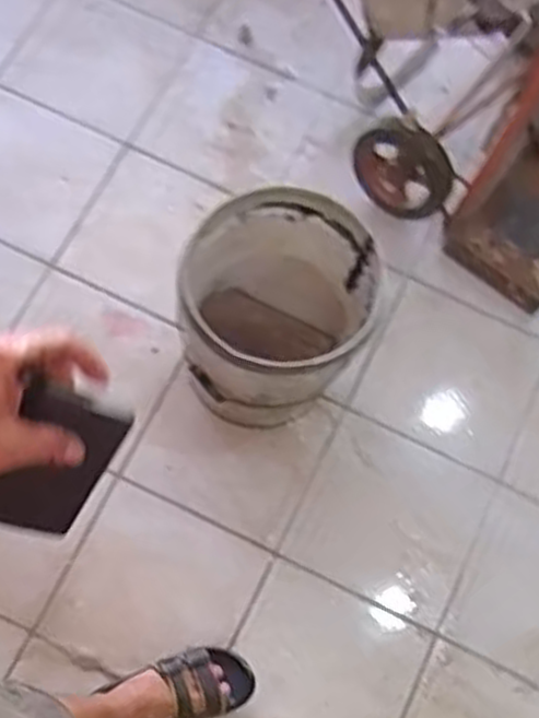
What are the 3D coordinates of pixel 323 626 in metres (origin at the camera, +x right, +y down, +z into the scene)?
(0.088, 0.438, 1.378)

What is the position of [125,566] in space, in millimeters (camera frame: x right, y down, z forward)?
(-237, 341, 1374)

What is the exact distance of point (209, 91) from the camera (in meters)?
1.756

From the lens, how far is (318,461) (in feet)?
4.881

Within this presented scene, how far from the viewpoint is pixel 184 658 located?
127.5 centimetres

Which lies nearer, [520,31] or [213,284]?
[213,284]

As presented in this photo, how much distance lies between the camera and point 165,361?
5.008 feet

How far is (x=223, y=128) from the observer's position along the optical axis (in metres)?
1.732

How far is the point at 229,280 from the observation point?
143.8 centimetres

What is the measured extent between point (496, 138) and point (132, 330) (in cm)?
67.9

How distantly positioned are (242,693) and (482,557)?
1.546 feet

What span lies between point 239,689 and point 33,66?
1238mm

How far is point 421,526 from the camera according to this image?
146.3 centimetres

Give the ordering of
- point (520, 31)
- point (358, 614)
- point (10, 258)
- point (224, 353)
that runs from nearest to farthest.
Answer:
point (224, 353), point (358, 614), point (10, 258), point (520, 31)

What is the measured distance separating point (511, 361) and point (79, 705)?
99.1 centimetres

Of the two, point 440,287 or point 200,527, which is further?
point 440,287

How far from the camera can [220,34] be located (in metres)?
1.823

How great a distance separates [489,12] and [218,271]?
0.570 metres

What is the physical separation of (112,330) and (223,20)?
716 millimetres

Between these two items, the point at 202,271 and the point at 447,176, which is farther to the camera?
the point at 447,176

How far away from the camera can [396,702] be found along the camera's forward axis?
134.4 centimetres

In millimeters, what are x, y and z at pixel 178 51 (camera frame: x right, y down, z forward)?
(-184, -594, 1794)

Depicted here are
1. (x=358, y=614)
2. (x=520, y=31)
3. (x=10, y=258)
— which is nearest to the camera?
(x=358, y=614)
